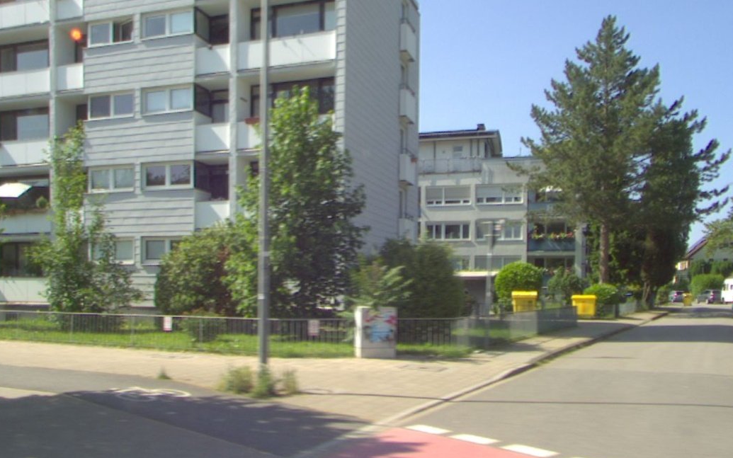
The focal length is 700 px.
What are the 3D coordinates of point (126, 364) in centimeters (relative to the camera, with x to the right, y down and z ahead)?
(-446, 240, 1241)

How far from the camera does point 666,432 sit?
24.1 ft

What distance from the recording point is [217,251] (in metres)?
20.7

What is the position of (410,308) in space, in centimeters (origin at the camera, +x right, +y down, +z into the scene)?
(105, 188, 1704)

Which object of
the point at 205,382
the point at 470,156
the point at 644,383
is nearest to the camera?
the point at 205,382

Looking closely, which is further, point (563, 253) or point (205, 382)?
point (563, 253)

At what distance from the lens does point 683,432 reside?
7436mm

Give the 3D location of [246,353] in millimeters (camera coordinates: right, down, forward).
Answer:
(-2583, 2549, 14550)

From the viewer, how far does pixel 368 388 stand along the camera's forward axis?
1031 centimetres

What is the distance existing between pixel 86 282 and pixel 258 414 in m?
15.2

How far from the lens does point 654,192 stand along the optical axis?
44078 mm

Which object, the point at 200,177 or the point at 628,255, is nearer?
the point at 200,177

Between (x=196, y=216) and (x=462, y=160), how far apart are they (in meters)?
35.8

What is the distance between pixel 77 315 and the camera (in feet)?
70.0

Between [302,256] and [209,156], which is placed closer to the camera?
[302,256]

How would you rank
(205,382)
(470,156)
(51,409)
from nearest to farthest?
(51,409) < (205,382) < (470,156)

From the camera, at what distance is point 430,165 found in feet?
191

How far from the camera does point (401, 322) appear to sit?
17.0 metres

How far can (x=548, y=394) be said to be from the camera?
10225 millimetres

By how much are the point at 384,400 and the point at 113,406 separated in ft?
11.7

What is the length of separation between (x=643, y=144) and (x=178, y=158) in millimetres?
28704

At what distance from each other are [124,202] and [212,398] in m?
18.4

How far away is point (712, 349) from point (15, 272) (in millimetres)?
25879
